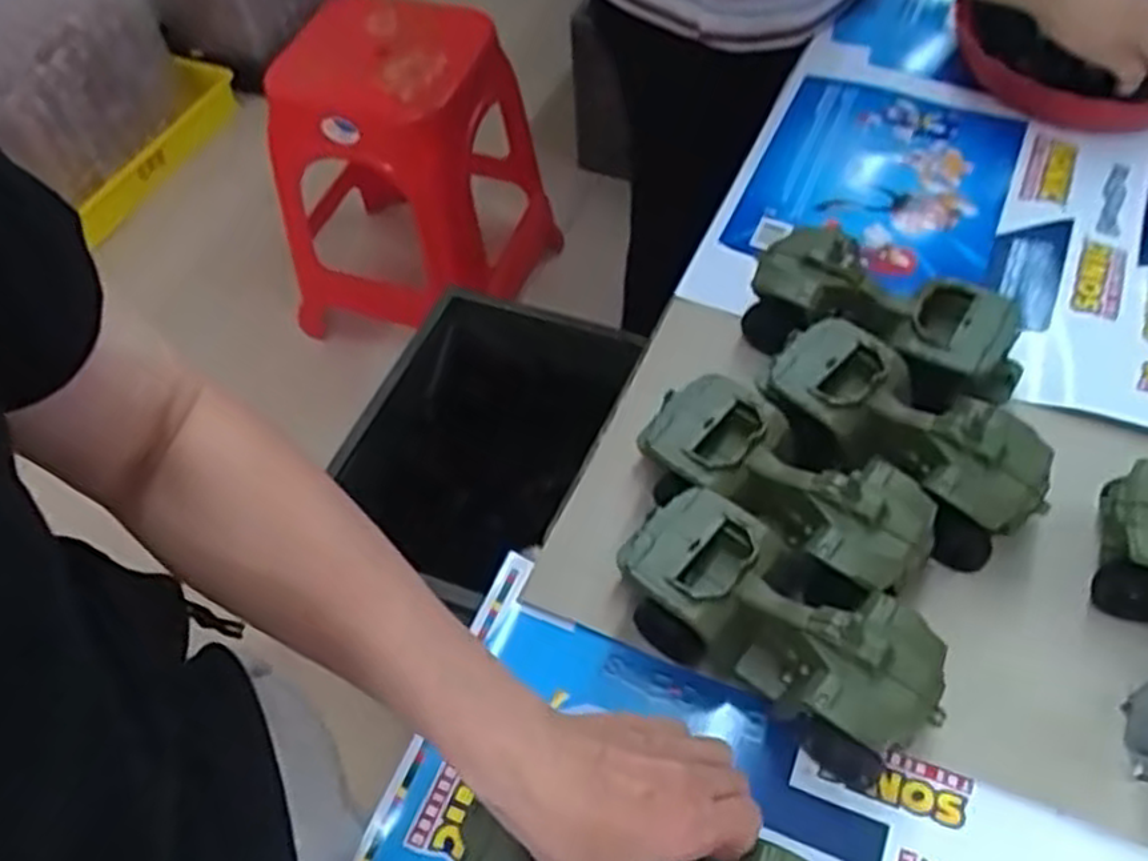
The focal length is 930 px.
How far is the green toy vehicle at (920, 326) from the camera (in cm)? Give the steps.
Opposite edges: (754, 272), (1020, 369)
Physical size ≈ 20.0 cm
Apparent size = sqrt((1020 - 754)^2 + (369 - 272)^2) = 283 px
Distance = focal length * physical size / apparent size = 930 * 20.0 / 283 = 65.7 cm
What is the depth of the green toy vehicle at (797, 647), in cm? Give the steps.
Opposite edges: (640, 526), (922, 731)
Physical size ≈ 19.8 cm
Apparent size = sqrt((922 - 640)^2 + (731 - 526)^2) = 349 px
Distance = focal length * physical size / apparent size = 930 * 19.8 / 349 = 52.8 cm
